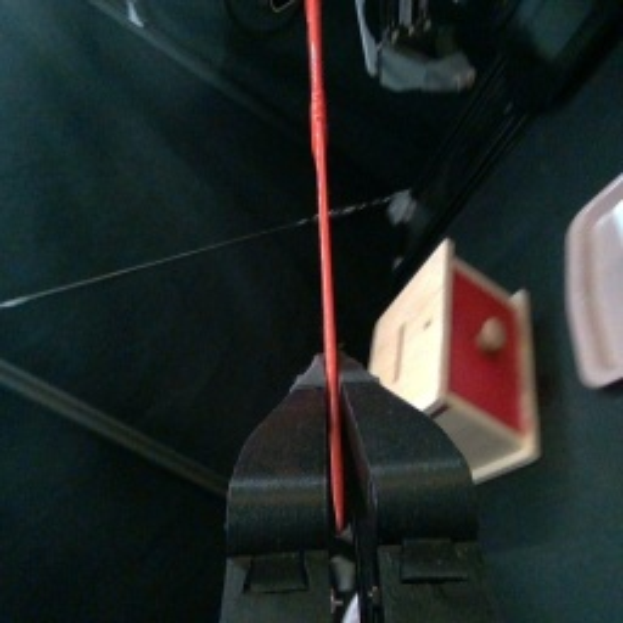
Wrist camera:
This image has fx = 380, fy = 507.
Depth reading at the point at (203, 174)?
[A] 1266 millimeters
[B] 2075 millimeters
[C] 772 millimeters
C
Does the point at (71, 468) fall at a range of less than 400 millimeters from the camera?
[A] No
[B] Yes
A
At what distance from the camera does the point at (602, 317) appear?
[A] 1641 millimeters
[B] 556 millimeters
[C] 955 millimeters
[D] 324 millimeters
D
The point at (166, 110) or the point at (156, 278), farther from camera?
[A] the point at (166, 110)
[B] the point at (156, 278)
A
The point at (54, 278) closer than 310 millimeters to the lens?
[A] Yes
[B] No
B
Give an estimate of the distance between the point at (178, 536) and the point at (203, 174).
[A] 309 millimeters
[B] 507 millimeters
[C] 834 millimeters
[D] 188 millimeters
B
